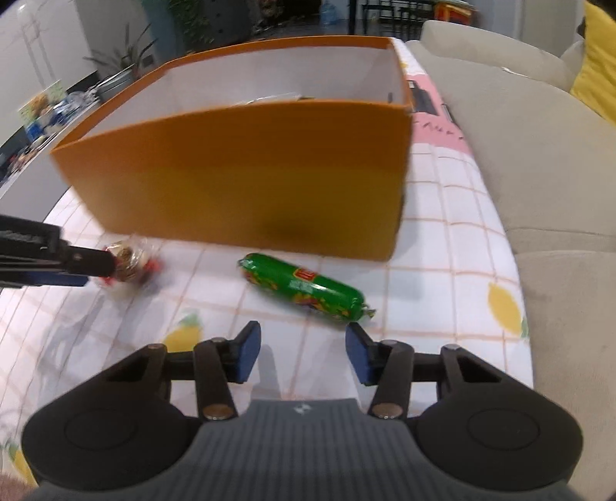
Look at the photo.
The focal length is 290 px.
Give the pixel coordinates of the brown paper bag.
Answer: not in view
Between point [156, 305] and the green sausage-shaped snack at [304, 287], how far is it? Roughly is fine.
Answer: around 0.12 m
